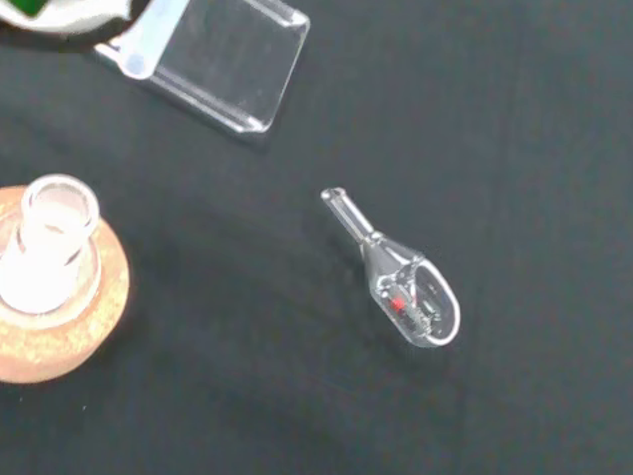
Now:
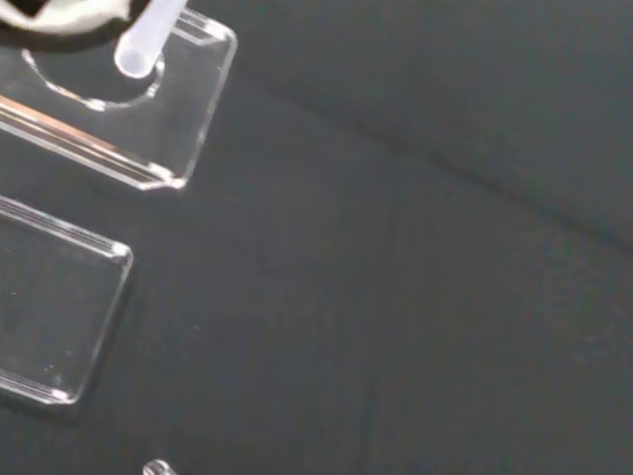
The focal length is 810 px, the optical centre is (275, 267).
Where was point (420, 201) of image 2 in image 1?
[542, 32]
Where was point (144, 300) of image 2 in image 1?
[316, 66]
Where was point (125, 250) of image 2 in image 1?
[303, 20]
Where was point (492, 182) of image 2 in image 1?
[603, 29]
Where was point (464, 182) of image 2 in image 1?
[580, 24]
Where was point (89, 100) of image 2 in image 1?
out of view
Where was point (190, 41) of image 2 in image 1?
out of view
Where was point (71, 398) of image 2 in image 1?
[261, 130]
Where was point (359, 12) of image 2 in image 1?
out of view
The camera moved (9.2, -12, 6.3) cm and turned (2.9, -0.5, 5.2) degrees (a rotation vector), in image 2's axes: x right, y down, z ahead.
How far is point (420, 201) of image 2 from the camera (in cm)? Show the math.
Match in image 1: (542, 32)
Lens distortion: small
Corrected for the turn = (542, 32) rotated by (-2.9, 0.5, -5.2) degrees = (526, 52)
Parallax in y = 52 - 201 = -149 px
Pixels from centre = 52 - 267 = -215 px
Depth = (focal length · move down - pixels from centre · move ahead) / parallax = (810 · (-12) - (-215) · 6.3) / (-149) = (-9720 - (-1354.5)) / (-149) = -8365.5 / (-149) = 56.1 cm
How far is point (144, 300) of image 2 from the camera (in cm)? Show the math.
Match in image 1: (316, 66)
Lens distortion: small
Corrected for the turn = (316, 66) rotated by (-2.9, 0.5, -5.2) degrees = (306, 106)
Parallax in y = 106 - 300 = -194 px
Pixels from centre = 106 - 267 = -161 px
Depth = (focal length · move down - pixels from centre · move ahead) / parallax = (810 · (-12) - (-161) · 6.3) / (-194) = (-9720 - (-1014.3)) / (-194) = -8705.7 / (-194) = 44.9 cm
